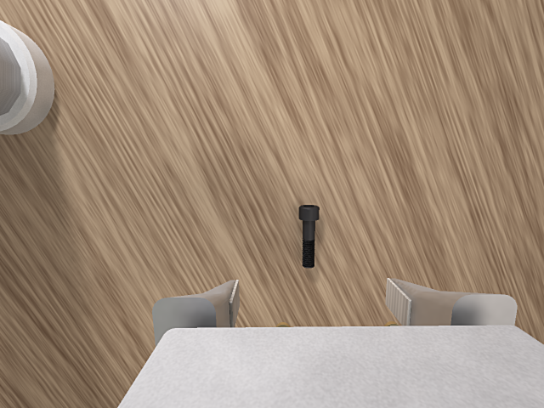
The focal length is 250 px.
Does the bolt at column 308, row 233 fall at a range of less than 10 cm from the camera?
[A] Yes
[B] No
B

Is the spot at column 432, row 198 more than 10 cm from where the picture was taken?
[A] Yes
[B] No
A

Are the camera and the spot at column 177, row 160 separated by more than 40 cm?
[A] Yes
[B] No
B

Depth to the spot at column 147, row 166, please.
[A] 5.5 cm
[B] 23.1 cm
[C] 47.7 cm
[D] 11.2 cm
B

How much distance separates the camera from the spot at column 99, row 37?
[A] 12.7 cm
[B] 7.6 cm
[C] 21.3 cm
C

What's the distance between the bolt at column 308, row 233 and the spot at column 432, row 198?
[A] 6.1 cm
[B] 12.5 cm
B

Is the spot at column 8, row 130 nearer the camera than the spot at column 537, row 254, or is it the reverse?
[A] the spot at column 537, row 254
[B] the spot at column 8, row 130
B

